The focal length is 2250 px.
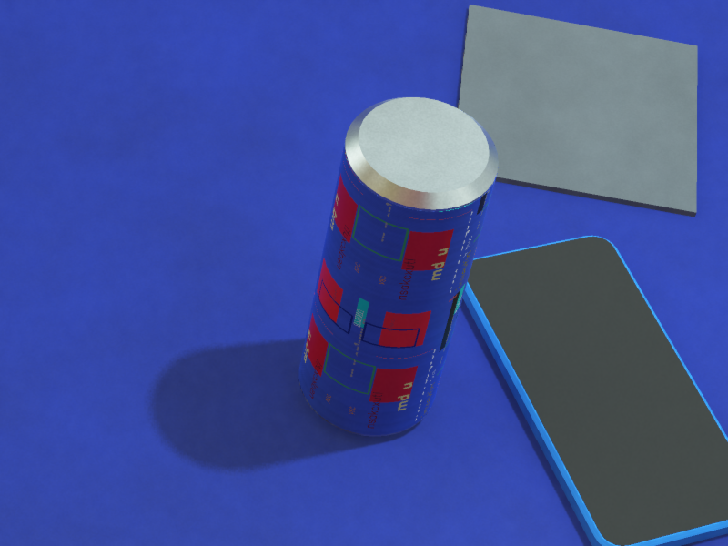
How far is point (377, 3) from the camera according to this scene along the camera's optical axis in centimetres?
101.1

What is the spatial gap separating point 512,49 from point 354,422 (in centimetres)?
23.4

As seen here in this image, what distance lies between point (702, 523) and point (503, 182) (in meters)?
0.185

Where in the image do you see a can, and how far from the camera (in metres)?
(395, 263), 0.772 metres

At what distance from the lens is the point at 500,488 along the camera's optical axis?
842 millimetres

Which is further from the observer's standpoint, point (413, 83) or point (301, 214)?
point (413, 83)

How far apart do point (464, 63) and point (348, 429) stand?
21.6cm

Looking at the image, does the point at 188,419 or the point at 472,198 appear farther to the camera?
the point at 188,419

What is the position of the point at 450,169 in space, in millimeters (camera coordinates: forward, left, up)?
(759, -29, 35)

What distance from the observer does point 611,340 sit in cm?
88.8

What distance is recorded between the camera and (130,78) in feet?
3.136

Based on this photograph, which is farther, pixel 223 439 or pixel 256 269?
pixel 256 269

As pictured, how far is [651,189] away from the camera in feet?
3.130

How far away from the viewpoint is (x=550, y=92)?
985 millimetres

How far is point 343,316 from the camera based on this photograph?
2.631ft

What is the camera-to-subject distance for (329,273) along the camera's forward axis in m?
0.798

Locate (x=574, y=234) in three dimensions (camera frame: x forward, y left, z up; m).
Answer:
(0.934, -0.087, 0.016)
